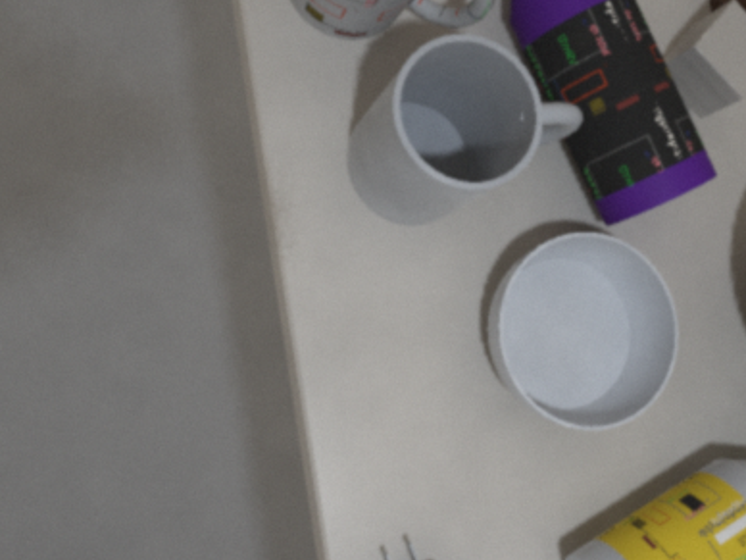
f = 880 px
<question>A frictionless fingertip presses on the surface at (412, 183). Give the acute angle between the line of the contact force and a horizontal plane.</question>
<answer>0°</answer>
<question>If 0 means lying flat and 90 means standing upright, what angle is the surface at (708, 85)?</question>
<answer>90°</answer>
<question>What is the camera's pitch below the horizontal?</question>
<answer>75°</answer>
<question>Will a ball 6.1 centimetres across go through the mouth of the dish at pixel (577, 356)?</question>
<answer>yes</answer>
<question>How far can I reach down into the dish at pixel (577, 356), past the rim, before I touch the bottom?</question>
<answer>3.2 centimetres</answer>
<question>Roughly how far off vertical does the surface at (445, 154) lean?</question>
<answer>90°</answer>
